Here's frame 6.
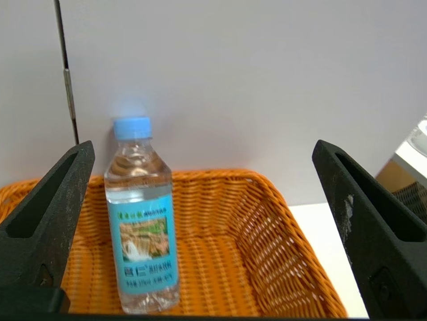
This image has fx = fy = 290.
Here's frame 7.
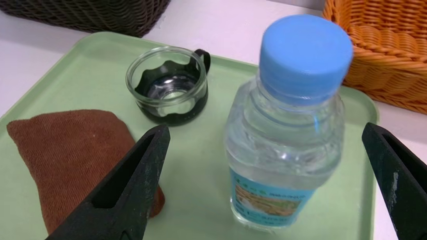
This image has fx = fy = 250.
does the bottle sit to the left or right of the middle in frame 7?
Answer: right
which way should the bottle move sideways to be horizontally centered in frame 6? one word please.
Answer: right
